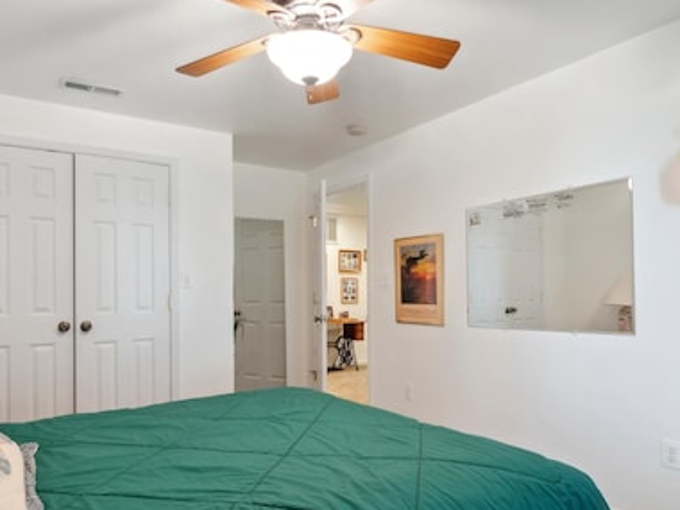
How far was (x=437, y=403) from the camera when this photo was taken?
11.9 ft

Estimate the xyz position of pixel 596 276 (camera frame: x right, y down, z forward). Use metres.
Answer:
(1.36, 0.12, 2.81)

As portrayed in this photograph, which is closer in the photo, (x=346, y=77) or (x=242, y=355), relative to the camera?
(x=346, y=77)

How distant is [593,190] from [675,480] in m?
1.46

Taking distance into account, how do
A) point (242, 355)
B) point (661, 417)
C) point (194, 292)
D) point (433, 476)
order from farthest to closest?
point (242, 355), point (194, 292), point (661, 417), point (433, 476)

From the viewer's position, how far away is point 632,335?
2600 mm

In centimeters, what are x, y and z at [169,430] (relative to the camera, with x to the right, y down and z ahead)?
(-58, 60, 173)

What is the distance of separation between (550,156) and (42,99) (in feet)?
10.3

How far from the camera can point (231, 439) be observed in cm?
162

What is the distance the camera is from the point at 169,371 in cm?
374

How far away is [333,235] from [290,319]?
3187mm

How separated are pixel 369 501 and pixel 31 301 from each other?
9.70ft

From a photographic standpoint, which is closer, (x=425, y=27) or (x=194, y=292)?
(x=425, y=27)

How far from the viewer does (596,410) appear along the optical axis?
2.71 m

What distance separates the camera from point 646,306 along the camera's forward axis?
2553 mm

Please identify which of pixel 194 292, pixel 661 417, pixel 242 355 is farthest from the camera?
pixel 242 355

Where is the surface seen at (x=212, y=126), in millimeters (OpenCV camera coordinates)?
(-952, -942, 3941)

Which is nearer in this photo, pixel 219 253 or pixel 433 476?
pixel 433 476

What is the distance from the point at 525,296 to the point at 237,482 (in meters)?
2.37

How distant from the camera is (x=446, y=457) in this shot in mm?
1435

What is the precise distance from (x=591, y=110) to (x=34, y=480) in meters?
2.95

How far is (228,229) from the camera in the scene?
4098 mm

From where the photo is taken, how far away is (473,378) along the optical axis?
339 centimetres
